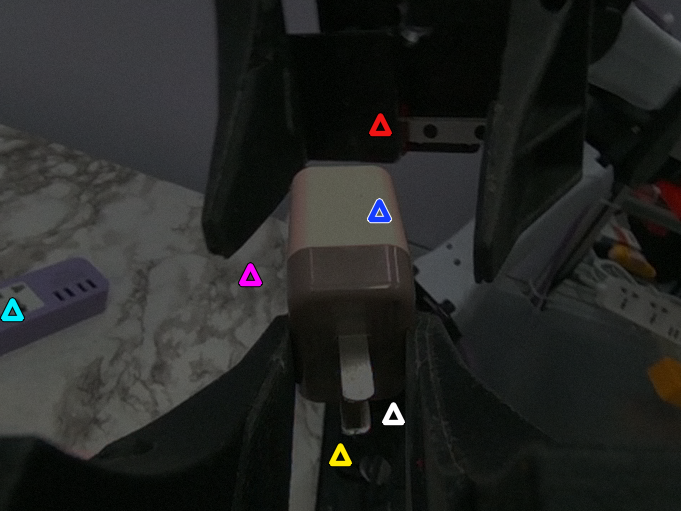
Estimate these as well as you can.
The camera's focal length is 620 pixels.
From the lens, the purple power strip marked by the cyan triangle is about 524 millimeters away.
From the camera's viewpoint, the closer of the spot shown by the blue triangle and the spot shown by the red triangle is the spot shown by the blue triangle.
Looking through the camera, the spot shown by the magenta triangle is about 709 millimeters away.
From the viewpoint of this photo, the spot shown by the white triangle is 601 millimeters away.
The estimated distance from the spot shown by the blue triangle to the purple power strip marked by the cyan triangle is 475 millimeters.
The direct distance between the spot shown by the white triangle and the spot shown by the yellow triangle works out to 73 millimeters.
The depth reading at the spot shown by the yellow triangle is 555 millimeters.
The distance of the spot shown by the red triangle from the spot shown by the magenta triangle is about 501 millimeters.
